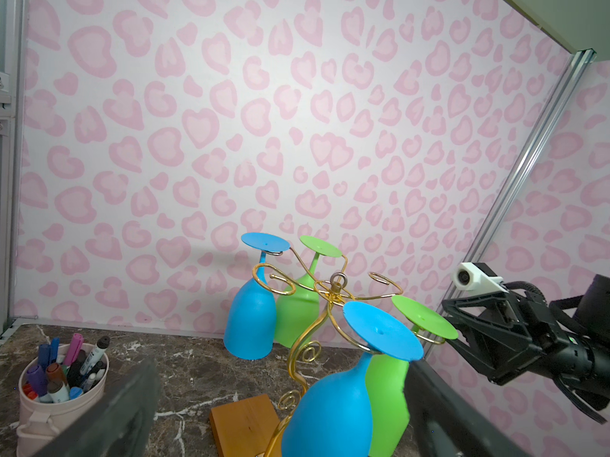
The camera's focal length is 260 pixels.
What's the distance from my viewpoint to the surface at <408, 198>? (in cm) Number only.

75.7

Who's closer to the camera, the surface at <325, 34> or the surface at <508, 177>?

surface at <325, 34>

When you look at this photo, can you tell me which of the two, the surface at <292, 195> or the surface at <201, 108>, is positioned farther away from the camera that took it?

surface at <292, 195>

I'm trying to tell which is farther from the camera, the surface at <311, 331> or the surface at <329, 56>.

surface at <329, 56>

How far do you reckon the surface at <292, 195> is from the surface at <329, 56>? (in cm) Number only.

29.5

